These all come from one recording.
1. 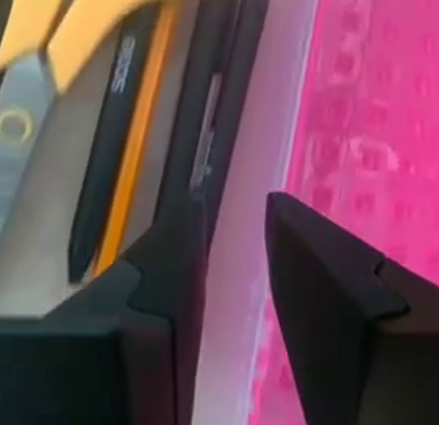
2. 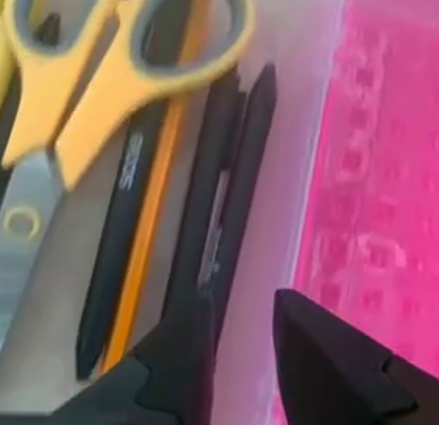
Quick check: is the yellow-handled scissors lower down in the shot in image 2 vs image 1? yes
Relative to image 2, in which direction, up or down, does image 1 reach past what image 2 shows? down
